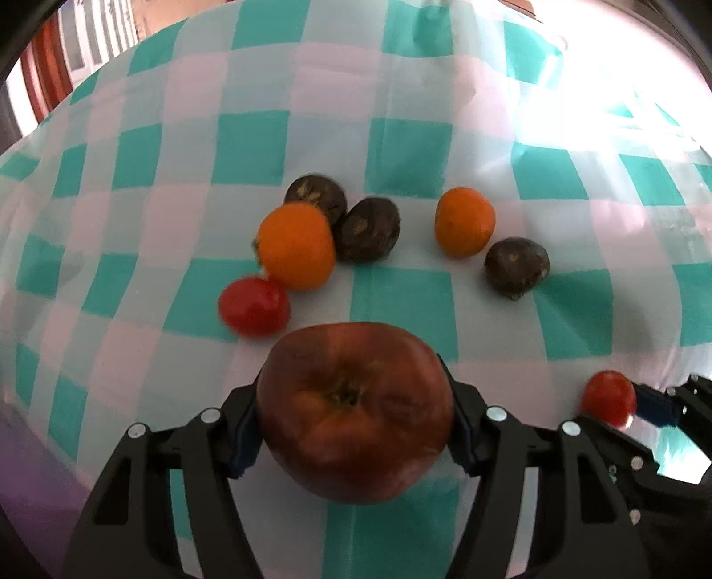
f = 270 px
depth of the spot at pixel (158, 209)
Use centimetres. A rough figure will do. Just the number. 17
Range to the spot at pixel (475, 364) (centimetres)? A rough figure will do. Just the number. 13
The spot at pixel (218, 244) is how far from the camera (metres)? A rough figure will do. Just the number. 0.17
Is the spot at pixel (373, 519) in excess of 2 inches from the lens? yep
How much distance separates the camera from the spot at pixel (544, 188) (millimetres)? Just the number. 152
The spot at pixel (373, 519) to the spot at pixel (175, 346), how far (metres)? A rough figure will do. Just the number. 0.14
